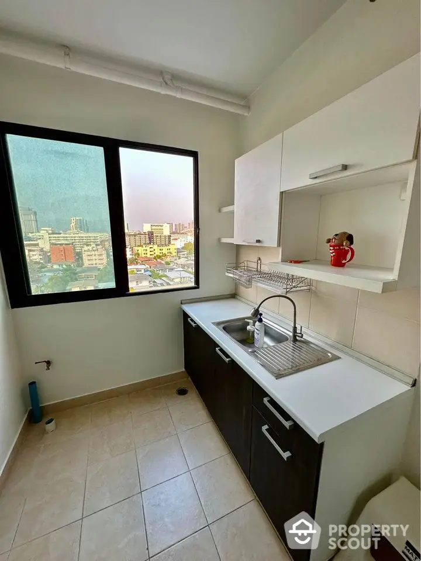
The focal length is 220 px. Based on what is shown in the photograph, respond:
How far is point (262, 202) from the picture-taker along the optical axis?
59.1 inches

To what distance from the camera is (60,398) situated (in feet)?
6.50

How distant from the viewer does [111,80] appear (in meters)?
1.59

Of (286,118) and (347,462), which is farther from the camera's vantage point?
(286,118)

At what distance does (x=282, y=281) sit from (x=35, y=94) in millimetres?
2153

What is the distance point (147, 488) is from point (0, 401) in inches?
43.9

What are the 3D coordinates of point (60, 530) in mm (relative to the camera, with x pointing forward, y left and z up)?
(1188, 799, -1331)

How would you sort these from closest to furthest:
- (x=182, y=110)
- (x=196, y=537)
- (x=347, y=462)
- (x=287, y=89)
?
(x=347, y=462) → (x=196, y=537) → (x=287, y=89) → (x=182, y=110)

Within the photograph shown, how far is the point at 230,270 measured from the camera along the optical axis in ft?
6.93

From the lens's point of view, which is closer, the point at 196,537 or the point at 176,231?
the point at 196,537

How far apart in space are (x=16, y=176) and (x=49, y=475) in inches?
81.3

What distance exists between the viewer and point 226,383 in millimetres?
1489

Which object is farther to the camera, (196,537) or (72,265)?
(72,265)

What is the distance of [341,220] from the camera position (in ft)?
4.36

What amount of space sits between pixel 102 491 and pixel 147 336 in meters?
1.11

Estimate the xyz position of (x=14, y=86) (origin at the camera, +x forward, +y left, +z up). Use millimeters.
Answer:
(1494, 1309, 1301)

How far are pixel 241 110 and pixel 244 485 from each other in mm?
2852

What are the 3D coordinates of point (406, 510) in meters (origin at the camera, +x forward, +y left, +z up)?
(0.98, -0.86, -1.01)

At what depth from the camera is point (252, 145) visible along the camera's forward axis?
6.66 ft

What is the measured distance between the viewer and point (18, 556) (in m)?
1.09

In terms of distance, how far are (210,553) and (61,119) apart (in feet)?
9.17

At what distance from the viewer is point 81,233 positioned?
1.82 meters

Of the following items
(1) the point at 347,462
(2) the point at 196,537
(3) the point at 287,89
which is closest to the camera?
(1) the point at 347,462
